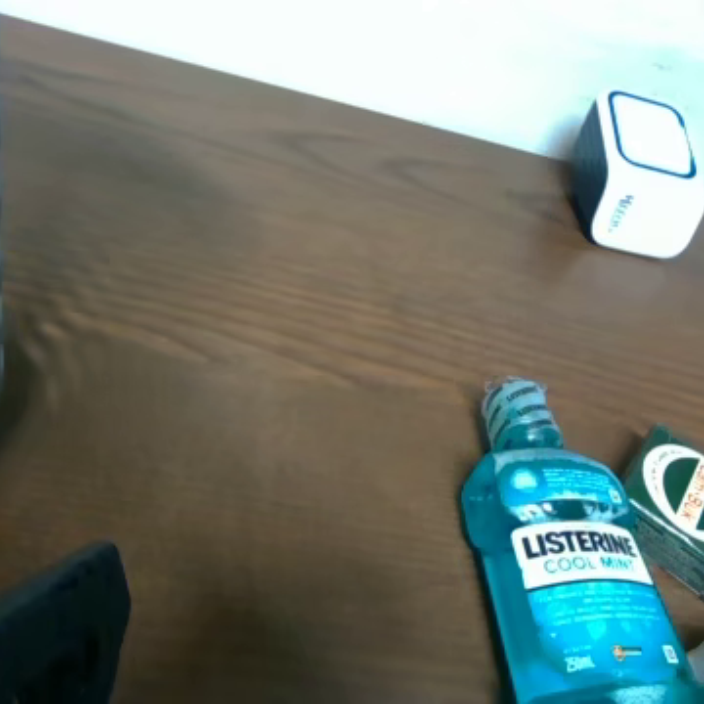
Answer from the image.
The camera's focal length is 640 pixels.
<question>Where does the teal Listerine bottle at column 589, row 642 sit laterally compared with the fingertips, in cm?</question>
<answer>right by 5.7 cm</answer>
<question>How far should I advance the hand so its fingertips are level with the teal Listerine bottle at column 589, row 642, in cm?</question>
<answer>8.1 cm</answer>
